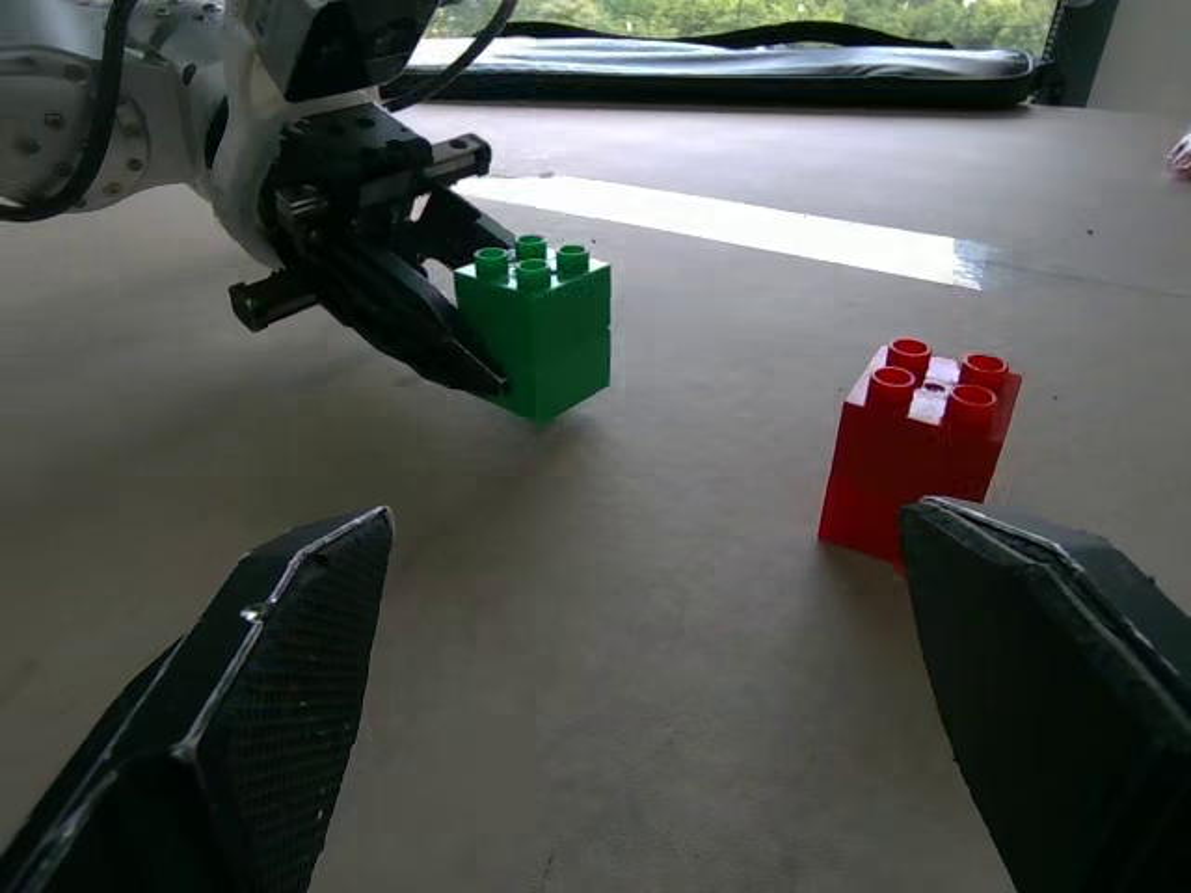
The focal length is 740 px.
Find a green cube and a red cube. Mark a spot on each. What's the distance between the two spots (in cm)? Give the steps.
Green cube: pixel (535, 302), depth ≈ 19.7 cm
Red cube: pixel (923, 423), depth ≈ 15.6 cm
Offset across the image ≈ 9.2 cm
Depth offset = 19.7 - 15.6 = 4.1 cm
Straight-line distance = sqrt(offset across the image^2 + depth offset^2) = sqrt(9.2^2 + 4.1^2) = 10.1 cm
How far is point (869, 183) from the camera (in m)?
0.404
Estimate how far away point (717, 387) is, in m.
0.232
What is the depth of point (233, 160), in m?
0.229
